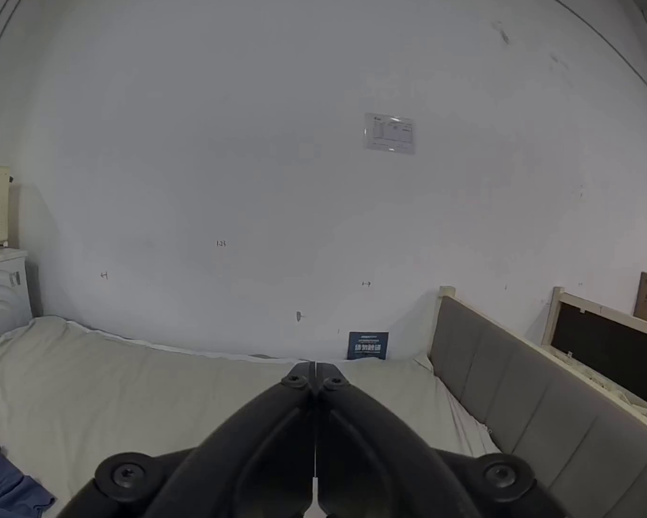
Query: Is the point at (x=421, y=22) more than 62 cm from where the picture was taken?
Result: Yes
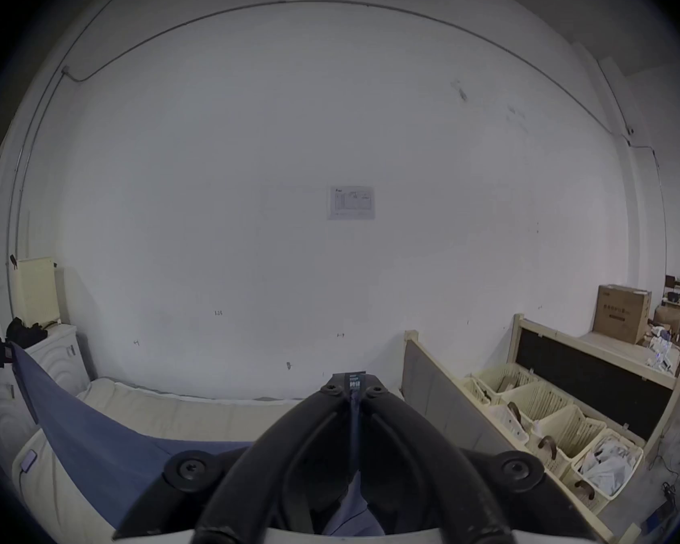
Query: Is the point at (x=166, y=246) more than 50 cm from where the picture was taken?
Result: Yes
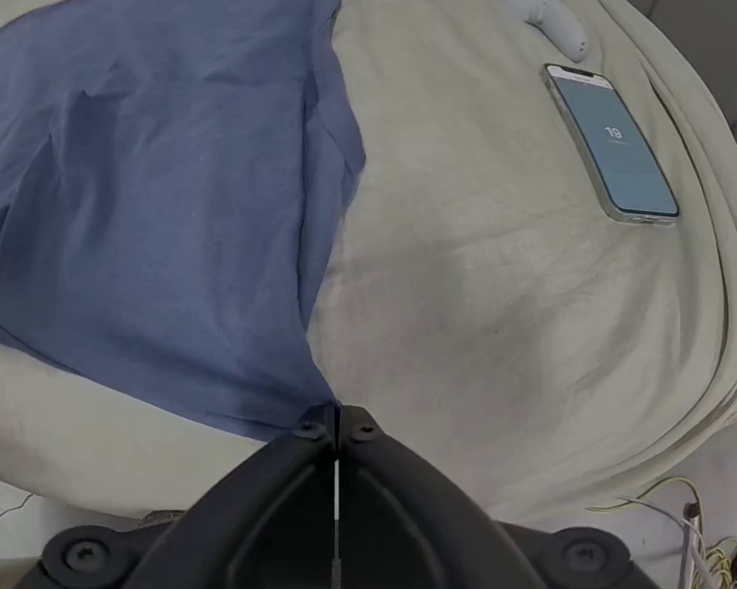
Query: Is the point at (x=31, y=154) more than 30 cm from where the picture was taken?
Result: No
